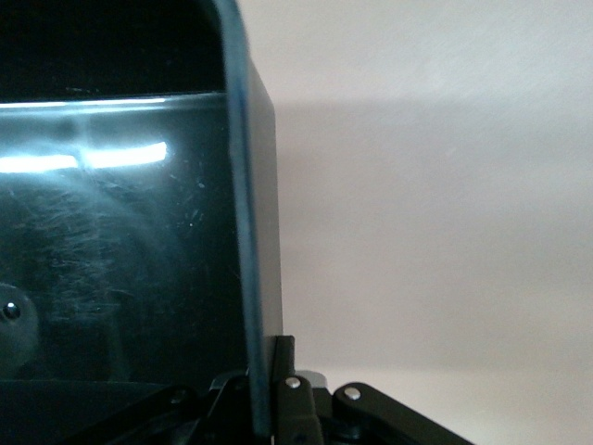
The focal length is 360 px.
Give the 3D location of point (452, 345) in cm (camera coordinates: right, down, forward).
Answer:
(16.0, 12.7, 37.2)

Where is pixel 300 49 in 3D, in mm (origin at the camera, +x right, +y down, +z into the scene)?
(2, -150, 307)

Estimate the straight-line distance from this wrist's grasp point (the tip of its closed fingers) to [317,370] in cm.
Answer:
25.0

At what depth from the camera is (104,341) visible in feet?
0.714

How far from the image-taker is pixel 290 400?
10.6cm

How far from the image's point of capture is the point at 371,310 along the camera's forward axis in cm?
36.9

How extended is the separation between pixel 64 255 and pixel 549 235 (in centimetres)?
39.2

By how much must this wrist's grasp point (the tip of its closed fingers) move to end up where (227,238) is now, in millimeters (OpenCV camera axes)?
(-29, -51, 38)

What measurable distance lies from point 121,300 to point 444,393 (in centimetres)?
34.7

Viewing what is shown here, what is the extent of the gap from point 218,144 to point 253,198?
11.6cm

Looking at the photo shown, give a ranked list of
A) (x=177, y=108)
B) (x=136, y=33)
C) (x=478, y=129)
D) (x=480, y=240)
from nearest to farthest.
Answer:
(x=136, y=33) < (x=177, y=108) < (x=478, y=129) < (x=480, y=240)

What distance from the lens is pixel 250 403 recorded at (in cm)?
10.7

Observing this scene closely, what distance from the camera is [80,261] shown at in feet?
0.677

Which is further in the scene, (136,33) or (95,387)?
(95,387)

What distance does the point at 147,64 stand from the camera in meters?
0.152

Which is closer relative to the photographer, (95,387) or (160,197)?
(160,197)

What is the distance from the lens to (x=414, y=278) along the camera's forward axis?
355 mm

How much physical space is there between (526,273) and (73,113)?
0.391 meters

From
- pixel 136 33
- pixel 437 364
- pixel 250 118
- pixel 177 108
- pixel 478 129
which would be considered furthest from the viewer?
pixel 437 364

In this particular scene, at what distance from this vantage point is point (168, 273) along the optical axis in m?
0.206

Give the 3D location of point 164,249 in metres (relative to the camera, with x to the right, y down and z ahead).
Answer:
(-0.077, 0.015, 0.205)

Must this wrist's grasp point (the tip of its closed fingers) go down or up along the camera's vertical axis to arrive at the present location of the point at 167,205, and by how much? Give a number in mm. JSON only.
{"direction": "up", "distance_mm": 70}

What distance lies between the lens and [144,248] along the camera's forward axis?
0.205 m

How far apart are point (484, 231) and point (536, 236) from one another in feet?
0.161

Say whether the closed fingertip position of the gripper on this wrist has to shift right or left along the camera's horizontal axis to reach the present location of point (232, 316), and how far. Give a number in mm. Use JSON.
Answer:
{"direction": "left", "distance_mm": 28}

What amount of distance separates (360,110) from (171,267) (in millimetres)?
210

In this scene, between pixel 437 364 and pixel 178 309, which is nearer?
pixel 178 309
